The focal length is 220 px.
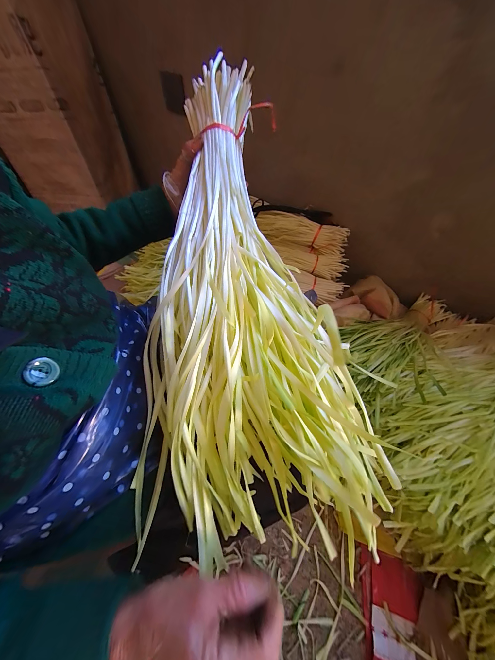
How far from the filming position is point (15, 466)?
0.16 metres

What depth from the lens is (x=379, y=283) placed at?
70.2 cm

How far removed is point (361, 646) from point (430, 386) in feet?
1.60

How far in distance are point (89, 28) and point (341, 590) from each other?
1.68 metres

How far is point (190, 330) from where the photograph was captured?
9.89 inches

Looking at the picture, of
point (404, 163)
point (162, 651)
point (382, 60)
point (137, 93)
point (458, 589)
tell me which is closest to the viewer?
point (162, 651)

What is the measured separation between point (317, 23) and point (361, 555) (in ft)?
3.69

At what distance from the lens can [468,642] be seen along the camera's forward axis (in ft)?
1.23

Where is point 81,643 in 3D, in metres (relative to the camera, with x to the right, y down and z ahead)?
(-0.133, 0.251, 0.173)

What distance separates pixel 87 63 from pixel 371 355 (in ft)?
4.15

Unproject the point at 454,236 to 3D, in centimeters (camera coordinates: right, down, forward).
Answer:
(59.3, -26.9, 62.0)

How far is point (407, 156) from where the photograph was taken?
0.55 meters

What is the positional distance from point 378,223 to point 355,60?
1.248 feet

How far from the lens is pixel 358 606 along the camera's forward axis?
0.42 m

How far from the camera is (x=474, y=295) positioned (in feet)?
2.17

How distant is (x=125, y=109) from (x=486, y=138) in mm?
1081

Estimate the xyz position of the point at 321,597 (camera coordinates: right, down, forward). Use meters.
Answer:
(0.145, 0.525, 0.424)

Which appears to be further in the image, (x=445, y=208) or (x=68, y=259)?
(x=445, y=208)

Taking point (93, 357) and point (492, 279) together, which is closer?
point (93, 357)

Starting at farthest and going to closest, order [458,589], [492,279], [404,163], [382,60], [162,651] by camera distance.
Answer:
[492,279] → [404,163] → [382,60] → [458,589] → [162,651]

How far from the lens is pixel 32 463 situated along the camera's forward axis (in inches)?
6.54

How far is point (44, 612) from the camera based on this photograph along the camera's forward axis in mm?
189
